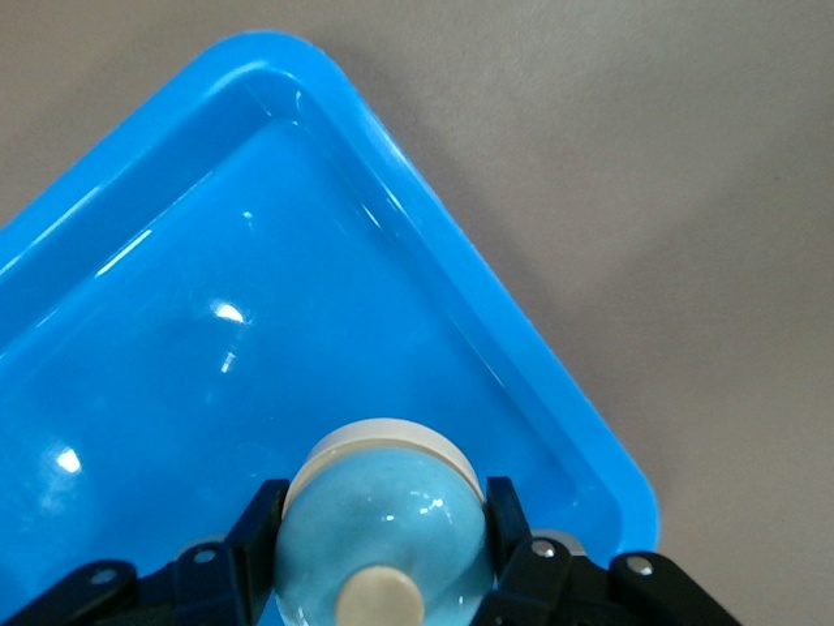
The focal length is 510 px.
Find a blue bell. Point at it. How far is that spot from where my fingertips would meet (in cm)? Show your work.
Where the fingertips would meet: pixel (386, 498), depth ≈ 16.4 cm
Blue bell: pixel (382, 527), depth ≈ 11.7 cm
Ahead = object depth − fingertip depth = 11.7 − 16.4 = -4.7 cm
Right of the fingertips ≈ 0.2 cm
Down from the fingertips ≈ -1.0 cm
Total distance = √(ahead² + right² + down²) = √((-4.7)² + 0.2² + (-1.0)²) = 4.8 cm
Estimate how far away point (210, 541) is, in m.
0.120
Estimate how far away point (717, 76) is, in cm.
20.6
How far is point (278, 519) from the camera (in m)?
0.138
